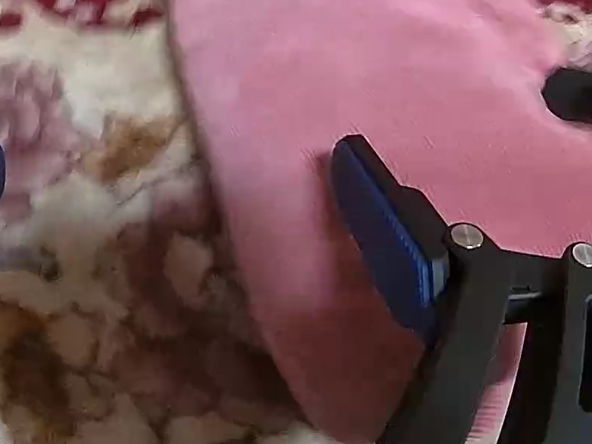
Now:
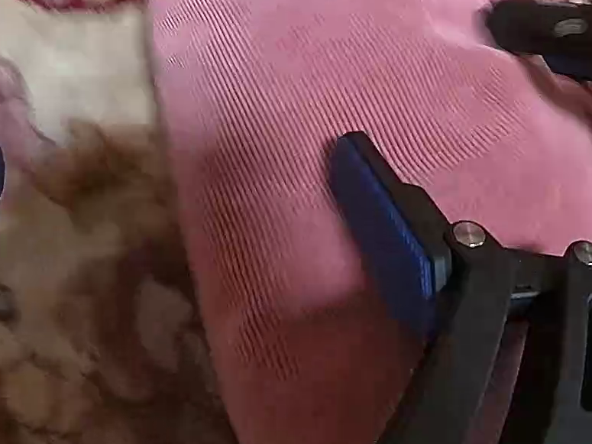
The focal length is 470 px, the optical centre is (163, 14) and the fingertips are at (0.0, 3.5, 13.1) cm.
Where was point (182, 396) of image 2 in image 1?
[209, 333]
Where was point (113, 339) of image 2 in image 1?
[146, 288]
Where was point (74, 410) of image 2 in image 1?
[111, 351]
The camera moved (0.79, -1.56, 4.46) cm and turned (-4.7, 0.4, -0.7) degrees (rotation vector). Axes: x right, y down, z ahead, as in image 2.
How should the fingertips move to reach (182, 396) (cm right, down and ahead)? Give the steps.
Match in image 1: (209, 333)
Lens distortion: too large to triangulate
Depth ≈ 12.1 cm
Right of the camera ≈ 0.6 cm
Down from the camera ≈ 13.0 cm
Offset = (right, down, depth) - fingertips = (0.6, 13.0, 12.1) - (0.0, 3.5, 13.1) = (0.6, 9.5, -1.0) cm
Would the fingertips close on that exact spot? no
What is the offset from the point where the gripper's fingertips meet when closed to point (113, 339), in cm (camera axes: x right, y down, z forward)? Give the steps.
Match in image 1: (146, 288)
Lens distortion: too large to triangulate
Depth ≈ 14.0 cm
Right of the camera ≈ -1.8 cm
Down from the camera ≈ 11.8 cm
Offset = (right, down, depth) - fingertips = (-1.8, 11.8, 14.0) - (0.0, 3.5, 13.1) = (-1.8, 8.3, 0.9) cm
Would the fingertips close on that exact spot? no
